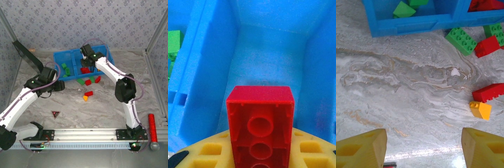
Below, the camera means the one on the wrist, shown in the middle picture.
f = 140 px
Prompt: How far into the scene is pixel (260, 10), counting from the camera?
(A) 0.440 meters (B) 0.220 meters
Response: B

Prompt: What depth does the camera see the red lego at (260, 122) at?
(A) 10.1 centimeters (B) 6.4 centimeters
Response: B

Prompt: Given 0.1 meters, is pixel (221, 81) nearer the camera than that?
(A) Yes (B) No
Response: B

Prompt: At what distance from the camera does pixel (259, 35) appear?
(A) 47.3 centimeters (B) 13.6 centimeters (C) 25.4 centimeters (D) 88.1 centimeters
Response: C

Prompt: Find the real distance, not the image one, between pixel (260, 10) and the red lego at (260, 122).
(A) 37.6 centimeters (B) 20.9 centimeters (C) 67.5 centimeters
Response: B

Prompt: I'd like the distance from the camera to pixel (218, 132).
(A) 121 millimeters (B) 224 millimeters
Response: B

